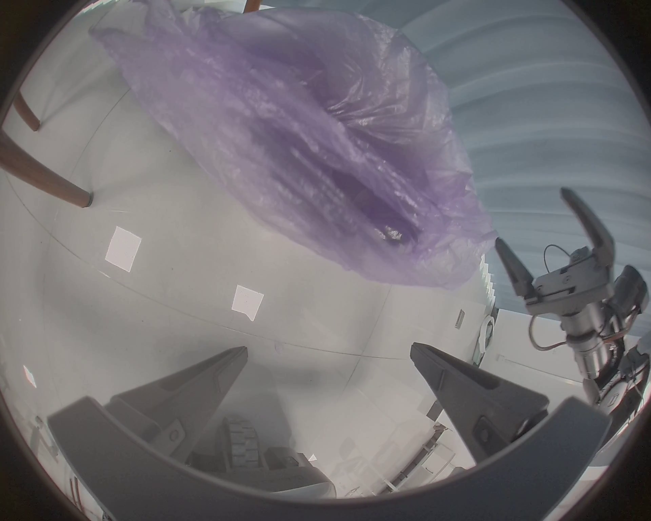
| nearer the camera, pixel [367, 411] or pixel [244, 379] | pixel [244, 379] |
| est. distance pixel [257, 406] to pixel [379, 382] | 42.1 cm |
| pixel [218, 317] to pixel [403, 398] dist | 87.5 cm |
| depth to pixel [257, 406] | 31.6 cm |
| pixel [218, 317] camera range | 27.0 cm |
